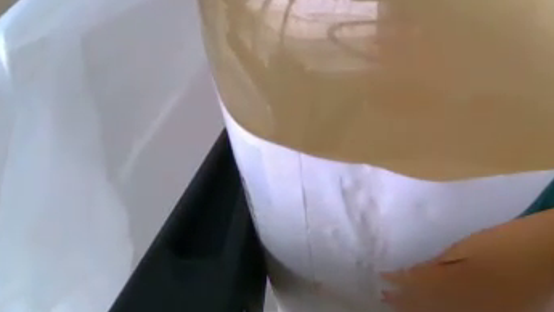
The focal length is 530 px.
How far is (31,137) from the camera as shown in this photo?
194mm

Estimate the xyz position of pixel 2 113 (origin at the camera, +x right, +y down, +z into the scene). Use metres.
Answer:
(-0.087, -0.014, 0.185)

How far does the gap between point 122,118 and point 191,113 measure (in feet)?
0.091

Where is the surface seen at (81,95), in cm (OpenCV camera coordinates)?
(-6.9, -2.2, 20.2)

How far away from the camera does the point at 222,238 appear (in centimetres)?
9.2

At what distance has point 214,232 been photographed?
0.306ft

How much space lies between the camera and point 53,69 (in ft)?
0.633

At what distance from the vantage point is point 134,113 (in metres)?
0.217

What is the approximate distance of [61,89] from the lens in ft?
0.646

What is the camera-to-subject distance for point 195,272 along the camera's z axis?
0.278 ft

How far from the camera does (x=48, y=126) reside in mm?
197

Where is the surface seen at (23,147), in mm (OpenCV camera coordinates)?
(-84, -3, 192)

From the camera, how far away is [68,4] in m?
0.187
